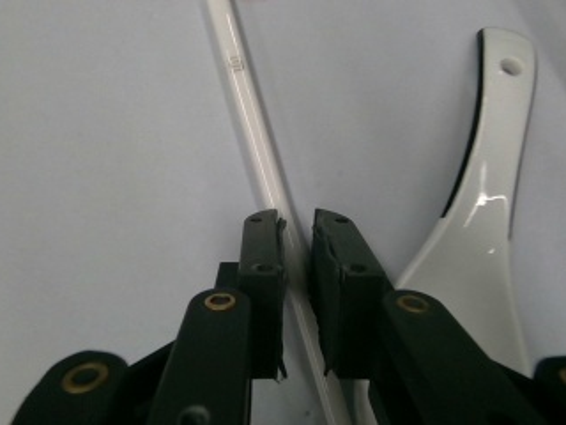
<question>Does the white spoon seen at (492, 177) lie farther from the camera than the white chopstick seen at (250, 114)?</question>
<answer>no</answer>
